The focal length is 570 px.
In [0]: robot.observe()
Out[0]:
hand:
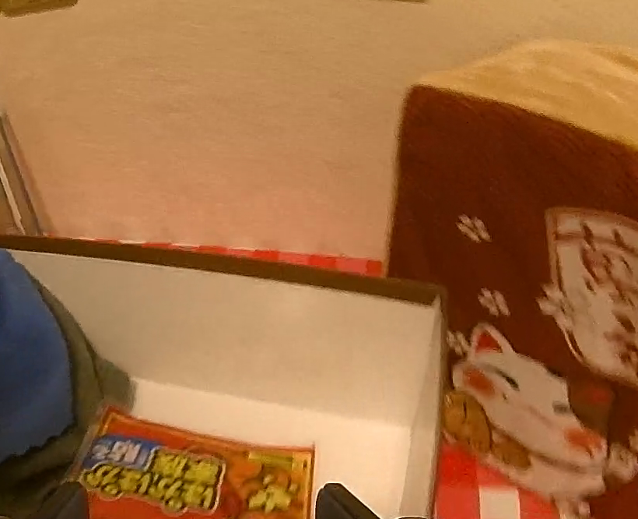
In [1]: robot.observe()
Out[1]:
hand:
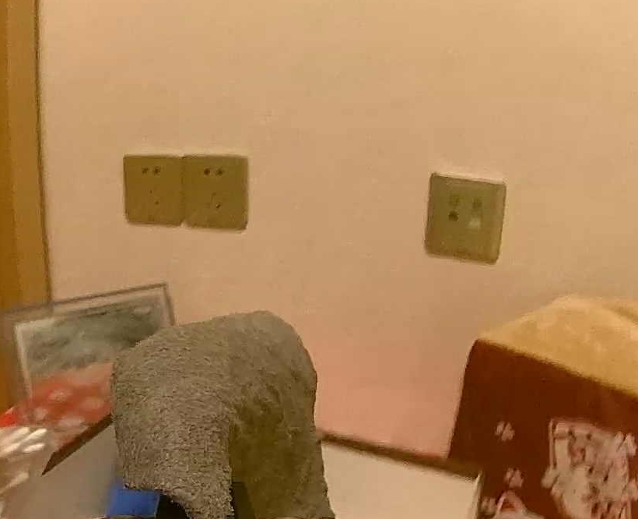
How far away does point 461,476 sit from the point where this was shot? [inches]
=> 18.1 inches
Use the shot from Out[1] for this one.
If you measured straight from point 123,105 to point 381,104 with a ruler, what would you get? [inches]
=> 12.7 inches
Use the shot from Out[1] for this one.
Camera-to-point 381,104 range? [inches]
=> 24.8 inches
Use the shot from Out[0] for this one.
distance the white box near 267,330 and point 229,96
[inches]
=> 9.3 inches
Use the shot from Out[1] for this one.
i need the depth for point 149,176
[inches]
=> 28.1 inches
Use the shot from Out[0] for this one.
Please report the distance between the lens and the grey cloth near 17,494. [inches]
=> 11.2 inches
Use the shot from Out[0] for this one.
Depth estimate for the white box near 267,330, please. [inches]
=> 13.9 inches
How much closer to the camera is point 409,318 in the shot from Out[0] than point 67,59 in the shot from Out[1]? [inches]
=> 14.9 inches
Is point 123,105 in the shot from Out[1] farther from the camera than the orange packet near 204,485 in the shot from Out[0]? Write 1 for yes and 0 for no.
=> 1
